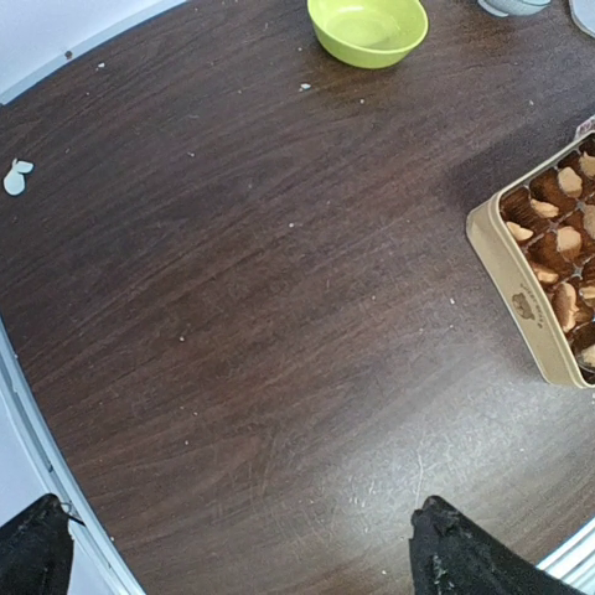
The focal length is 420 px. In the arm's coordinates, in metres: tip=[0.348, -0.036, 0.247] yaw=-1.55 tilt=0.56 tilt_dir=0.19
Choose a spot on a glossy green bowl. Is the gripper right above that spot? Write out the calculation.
Glossy green bowl: pixel (370, 34)
Where the gripper would land: (271, 413)
Offset right in the picture ~ 0.109 m
Offset up in the picture ~ 0.362 m
Picture right, in the arm's axes = (cos(yaw), sin(yaw)) = (cos(-1.55), sin(-1.55)) = (0.021, -1.000)
Picture up, in the arm's axes = (-sin(yaw), cos(yaw)) = (1.000, 0.021)
Move = offset right * picture right + offset up * picture up = 0.109 * (0.021, -1.000) + 0.362 * (1.000, 0.021) = (0.364, -0.101) m
Goal = tip + move = (0.348, -0.036) + (0.364, -0.101) = (0.712, -0.137) m
Distance to move = sqrt(0.364**2 + (-0.101)**2) = 0.378 m
Lined up (within 0.02 m)? 0.378 >= 0.02, so no
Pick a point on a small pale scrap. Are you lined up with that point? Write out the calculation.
Small pale scrap: pixel (20, 167)
Where the gripper would land: (271, 413)
Offset right in the picture ~ -0.247 m
Offset up in the picture ~ 0.229 m
Picture right, in the arm's axes = (cos(yaw), sin(yaw)) = (cos(-1.55), sin(-1.55)) = (0.021, -1.000)
Picture up, in the arm's axes = (-sin(yaw), cos(yaw)) = (1.000, 0.021)
Move = offset right * picture right + offset up * picture up = -0.247 * (0.021, -1.000) + 0.229 * (1.000, 0.021) = (0.224, 0.252) m
Goal = tip + move = (0.348, -0.036) + (0.224, 0.252) = (0.572, 0.216) m
Distance to move = sqrt(0.224**2 + 0.252**2) = 0.337 m
Lined up (within 0.02 m)? 0.337 >= 0.02, so no
